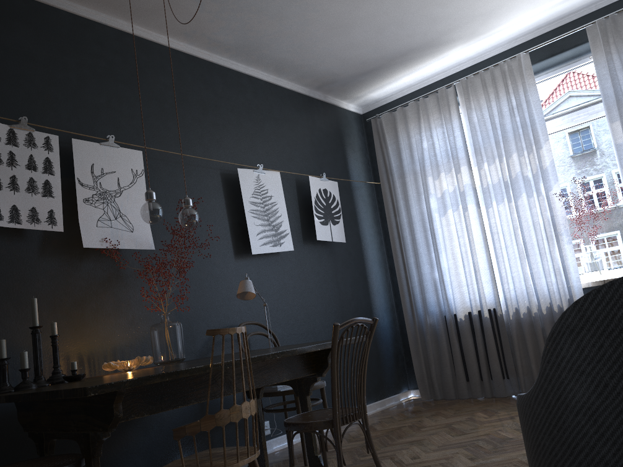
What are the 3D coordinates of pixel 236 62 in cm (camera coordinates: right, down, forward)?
(-61, -139, 447)

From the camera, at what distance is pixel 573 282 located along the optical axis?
424 centimetres

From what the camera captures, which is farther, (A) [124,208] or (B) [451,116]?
(B) [451,116]

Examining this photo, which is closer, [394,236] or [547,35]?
[547,35]

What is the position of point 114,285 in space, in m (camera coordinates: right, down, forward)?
(-1.16, 0.31, 3.24)

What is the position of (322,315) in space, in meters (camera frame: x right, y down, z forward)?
(0.10, 0.69, 4.62)

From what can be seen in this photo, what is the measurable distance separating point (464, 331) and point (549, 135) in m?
1.86

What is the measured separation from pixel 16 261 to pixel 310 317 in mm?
2304

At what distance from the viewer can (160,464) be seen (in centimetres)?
320

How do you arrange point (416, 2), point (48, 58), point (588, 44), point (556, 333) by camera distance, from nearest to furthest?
point (556, 333), point (48, 58), point (416, 2), point (588, 44)

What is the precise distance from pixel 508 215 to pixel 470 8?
1.67 metres

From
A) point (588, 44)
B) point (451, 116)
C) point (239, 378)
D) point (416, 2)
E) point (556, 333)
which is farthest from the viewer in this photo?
point (451, 116)

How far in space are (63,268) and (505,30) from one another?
3.88 m

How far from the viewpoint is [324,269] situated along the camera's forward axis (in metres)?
4.77

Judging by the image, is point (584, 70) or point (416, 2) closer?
point (416, 2)

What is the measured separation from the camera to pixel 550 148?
443cm

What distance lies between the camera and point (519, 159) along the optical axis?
4.53 metres

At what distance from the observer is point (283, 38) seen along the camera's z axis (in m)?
4.21

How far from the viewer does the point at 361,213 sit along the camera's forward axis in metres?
5.41

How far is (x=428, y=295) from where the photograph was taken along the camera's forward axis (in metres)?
5.10

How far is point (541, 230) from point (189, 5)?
3139mm

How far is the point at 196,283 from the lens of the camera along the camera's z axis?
12.1 feet

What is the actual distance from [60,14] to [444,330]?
3860 millimetres
